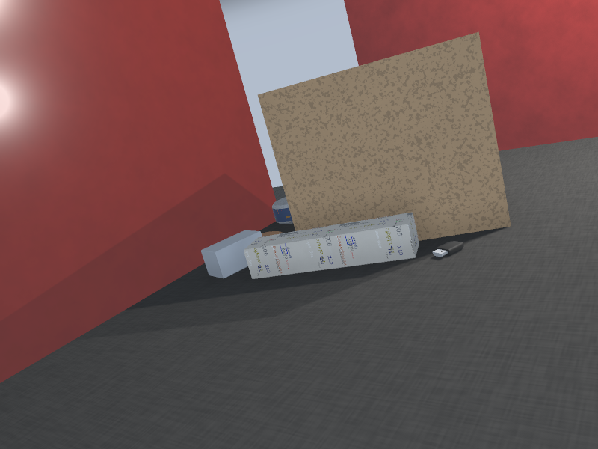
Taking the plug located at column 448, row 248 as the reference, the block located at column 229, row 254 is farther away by 13.5 cm.
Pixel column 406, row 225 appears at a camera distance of 56.0 cm.
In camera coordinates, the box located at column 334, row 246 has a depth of 59.5 cm.
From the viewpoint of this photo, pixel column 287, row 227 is 85.3 cm away.
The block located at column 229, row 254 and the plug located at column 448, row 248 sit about 29.2 cm from each other.
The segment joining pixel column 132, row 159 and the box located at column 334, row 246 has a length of 59.9 cm.
